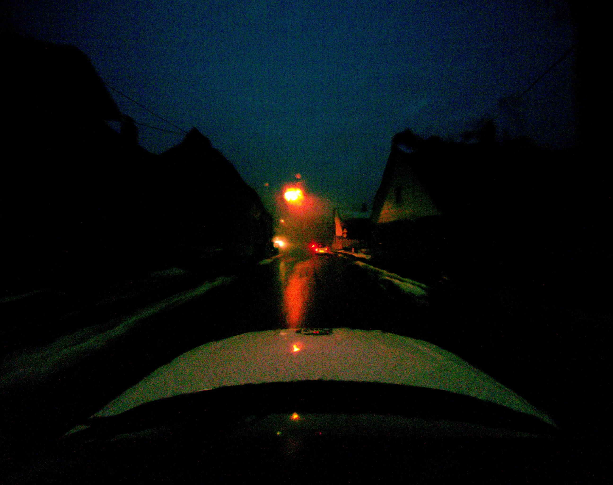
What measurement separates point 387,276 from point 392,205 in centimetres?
548

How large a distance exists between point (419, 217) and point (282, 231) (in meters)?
34.0

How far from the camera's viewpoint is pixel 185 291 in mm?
6409

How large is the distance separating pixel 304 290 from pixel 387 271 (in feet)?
19.2

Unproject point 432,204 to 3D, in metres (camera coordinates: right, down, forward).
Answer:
(5.49, -1.62, 10.37)

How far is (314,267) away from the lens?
14.1 metres

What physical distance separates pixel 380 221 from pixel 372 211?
1.28 m

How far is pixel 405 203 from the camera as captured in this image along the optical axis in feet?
40.9

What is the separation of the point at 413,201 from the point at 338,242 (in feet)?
80.8

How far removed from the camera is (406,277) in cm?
926

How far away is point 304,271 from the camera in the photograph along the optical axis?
12.1m

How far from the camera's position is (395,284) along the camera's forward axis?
8.35 m

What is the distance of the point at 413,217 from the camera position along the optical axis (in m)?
11.7

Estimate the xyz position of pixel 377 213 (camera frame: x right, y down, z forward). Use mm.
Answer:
(4584, -1872, 15865)

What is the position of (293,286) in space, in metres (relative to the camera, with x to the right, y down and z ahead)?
(-0.60, 1.52, 7.73)

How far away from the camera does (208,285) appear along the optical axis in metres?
7.66

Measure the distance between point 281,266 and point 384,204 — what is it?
3126cm

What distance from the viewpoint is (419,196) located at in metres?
11.3
